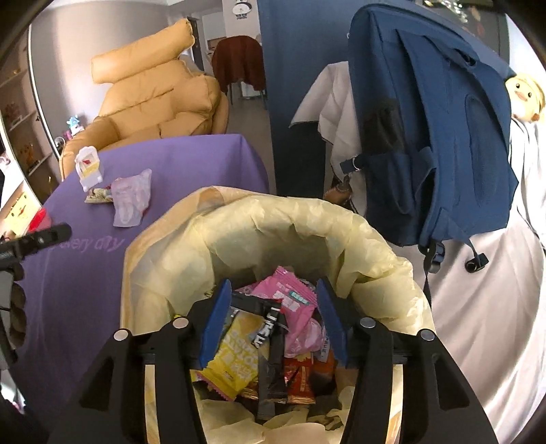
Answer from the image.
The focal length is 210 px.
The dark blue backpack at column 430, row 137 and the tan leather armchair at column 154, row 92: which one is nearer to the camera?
The dark blue backpack.
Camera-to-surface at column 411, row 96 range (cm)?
16.7 cm.
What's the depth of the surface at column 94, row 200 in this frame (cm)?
26.0 cm.
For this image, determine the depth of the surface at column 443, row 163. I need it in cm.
16.5 cm.
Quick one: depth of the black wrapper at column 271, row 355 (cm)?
15.2 cm.
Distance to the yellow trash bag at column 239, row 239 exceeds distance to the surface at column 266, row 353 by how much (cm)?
5.5 cm.
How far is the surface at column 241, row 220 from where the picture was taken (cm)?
20.1 cm.
